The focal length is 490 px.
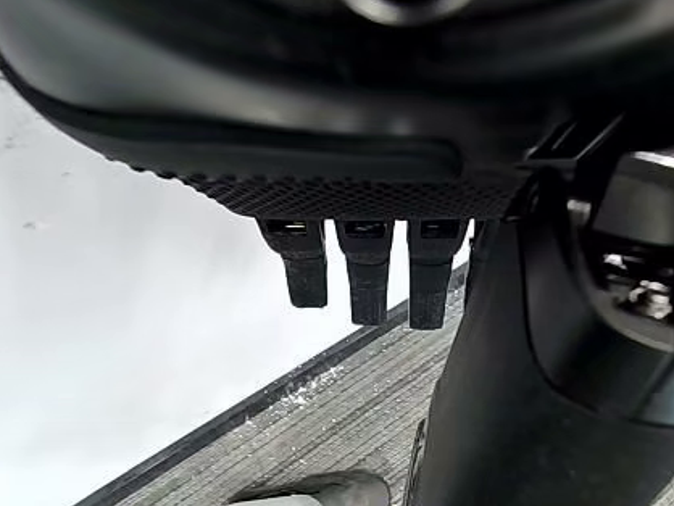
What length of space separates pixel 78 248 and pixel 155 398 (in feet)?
0.66

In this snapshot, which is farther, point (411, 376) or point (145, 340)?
point (411, 376)

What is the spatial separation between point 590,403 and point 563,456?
12 mm

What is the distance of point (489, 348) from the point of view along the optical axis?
2.66 inches

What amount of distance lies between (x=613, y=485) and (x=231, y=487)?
0.54m

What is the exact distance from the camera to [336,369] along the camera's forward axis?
0.57m

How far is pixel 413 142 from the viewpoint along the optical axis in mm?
57

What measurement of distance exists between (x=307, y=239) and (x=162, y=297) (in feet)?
0.97

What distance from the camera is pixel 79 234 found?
32.0 cm

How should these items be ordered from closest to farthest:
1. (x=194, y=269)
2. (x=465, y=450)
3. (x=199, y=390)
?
1. (x=465, y=450)
2. (x=194, y=269)
3. (x=199, y=390)

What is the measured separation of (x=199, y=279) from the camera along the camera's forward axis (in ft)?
1.29

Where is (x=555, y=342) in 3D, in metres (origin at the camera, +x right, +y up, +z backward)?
(0.027, -0.011, -0.057)

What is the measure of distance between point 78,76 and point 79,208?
0.28 m

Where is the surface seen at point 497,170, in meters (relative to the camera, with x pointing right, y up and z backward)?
(0.020, 0.010, -0.061)

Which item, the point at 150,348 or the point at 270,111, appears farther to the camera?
the point at 150,348

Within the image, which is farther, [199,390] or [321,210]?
[199,390]

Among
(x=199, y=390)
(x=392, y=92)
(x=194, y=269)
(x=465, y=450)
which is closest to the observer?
(x=392, y=92)

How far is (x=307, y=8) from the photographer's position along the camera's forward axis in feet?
0.16

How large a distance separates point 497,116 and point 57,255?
32.7cm

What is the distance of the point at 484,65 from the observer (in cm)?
5.0

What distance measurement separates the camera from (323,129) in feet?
0.19

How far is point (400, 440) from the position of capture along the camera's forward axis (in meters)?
0.55

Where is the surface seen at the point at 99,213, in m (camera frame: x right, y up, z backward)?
(-0.141, 0.022, -0.317)
